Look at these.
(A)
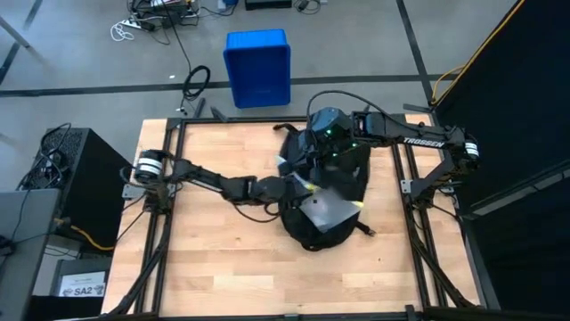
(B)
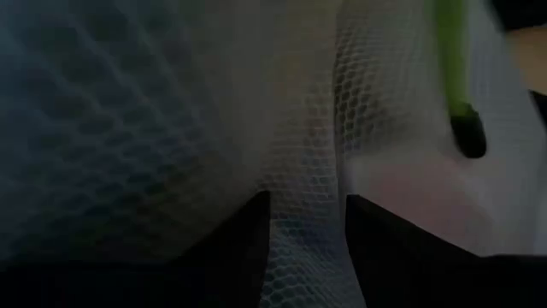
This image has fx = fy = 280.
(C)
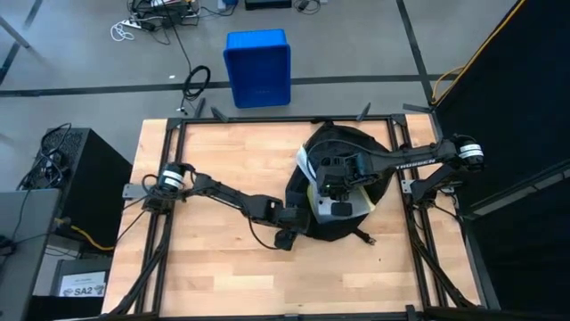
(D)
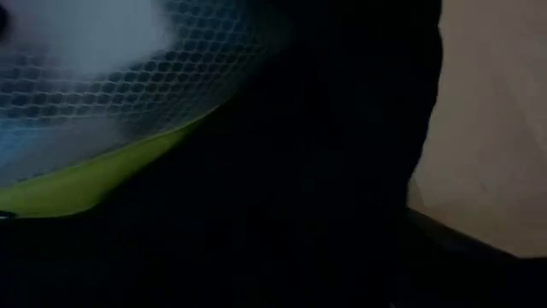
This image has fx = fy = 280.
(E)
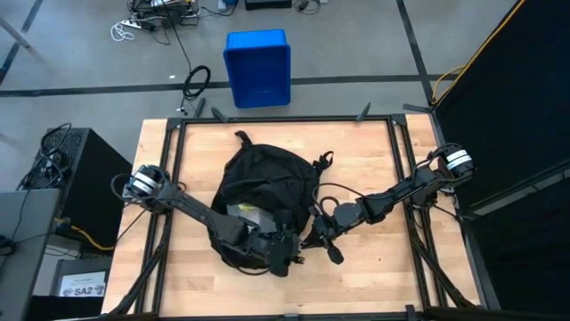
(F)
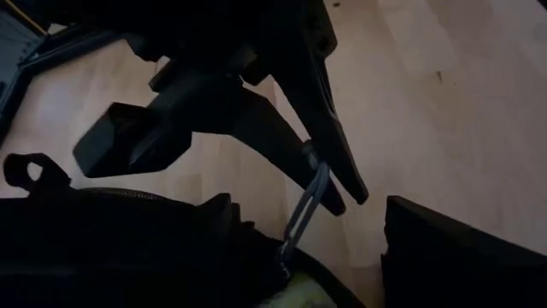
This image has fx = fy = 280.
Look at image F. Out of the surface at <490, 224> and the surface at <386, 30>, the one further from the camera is the surface at <386, 30>.
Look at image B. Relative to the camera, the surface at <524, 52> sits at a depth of 13 inches.
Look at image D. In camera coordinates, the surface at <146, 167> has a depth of 4 inches.
